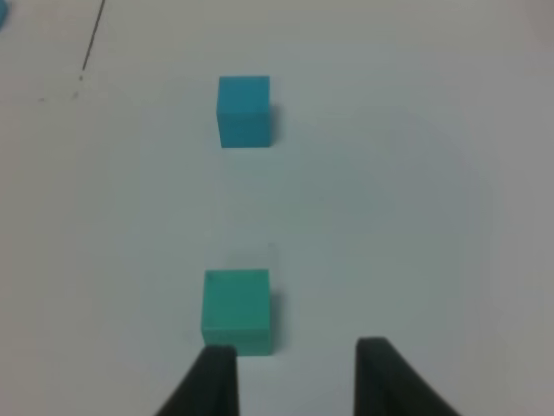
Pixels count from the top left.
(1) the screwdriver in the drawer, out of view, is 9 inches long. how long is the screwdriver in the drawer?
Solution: the screwdriver is 9 inches long.
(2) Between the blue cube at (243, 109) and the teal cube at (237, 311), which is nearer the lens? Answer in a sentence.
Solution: It looks like the teal cube is nearer.
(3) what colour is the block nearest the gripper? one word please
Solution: green
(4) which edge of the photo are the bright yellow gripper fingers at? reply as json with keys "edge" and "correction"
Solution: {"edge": "bottom", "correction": "the gripper fingers are black, not bright yellow"}
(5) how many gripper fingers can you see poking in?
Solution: two
